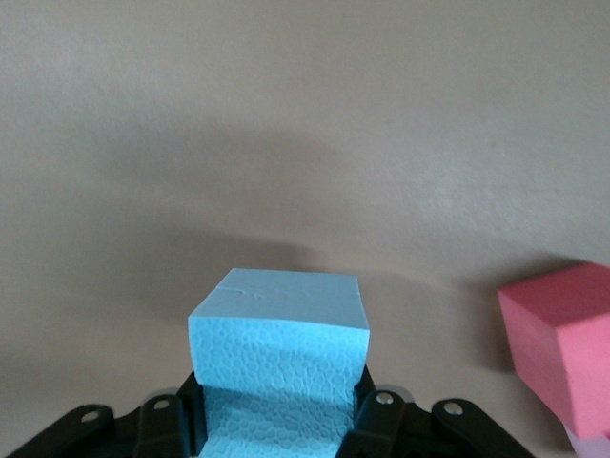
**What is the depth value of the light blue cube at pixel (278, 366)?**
I'd estimate 12.3 centimeters.

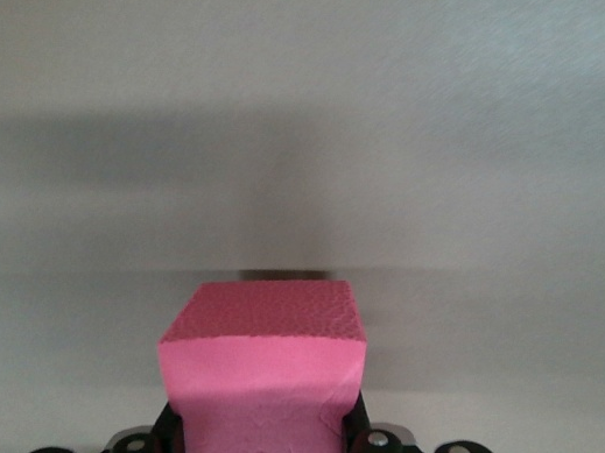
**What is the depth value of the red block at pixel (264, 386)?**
I'd estimate 12.7 centimeters.

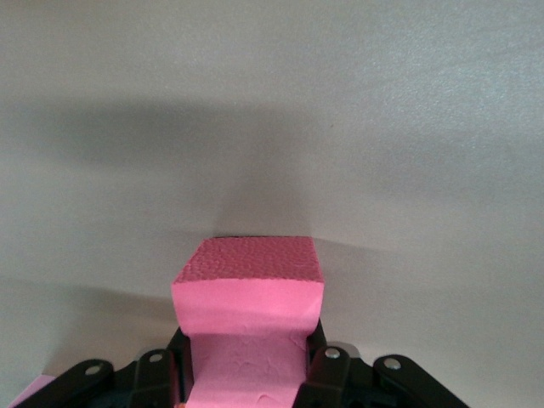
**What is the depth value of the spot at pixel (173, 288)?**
I'd estimate 12.5 centimeters.

